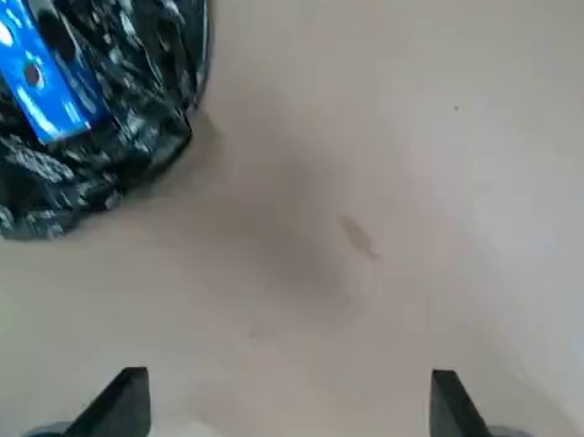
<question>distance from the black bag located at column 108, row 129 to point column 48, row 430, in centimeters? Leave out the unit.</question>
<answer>51.7</answer>
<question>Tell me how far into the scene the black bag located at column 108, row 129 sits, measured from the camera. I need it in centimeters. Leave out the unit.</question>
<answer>52.2</answer>
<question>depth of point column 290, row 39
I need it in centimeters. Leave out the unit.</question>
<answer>49.9</answer>
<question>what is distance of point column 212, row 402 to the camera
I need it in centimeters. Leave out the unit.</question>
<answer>72.4</answer>
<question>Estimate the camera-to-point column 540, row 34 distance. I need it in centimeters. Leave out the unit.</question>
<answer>49.2</answer>
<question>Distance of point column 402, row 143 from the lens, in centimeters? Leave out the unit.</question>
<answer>54.6</answer>
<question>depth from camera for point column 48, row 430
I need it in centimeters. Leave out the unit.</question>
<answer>75.4</answer>
